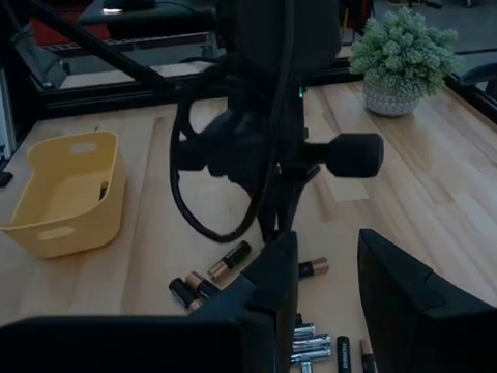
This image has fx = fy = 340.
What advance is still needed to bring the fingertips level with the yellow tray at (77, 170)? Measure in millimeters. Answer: 316 millimeters
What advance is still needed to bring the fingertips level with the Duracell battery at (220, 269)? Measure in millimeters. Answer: 183 millimeters
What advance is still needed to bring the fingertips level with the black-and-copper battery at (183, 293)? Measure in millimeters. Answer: 153 millimeters
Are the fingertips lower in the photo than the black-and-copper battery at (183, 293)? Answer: No
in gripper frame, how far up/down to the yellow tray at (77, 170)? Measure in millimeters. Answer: Down 75 millimeters
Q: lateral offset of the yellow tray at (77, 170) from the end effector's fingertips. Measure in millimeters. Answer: Left 284 millimeters
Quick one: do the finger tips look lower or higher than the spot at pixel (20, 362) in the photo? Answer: Higher
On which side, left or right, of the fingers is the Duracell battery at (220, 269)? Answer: Left
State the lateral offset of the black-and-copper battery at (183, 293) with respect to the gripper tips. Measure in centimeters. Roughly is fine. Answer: Left 10 centimeters
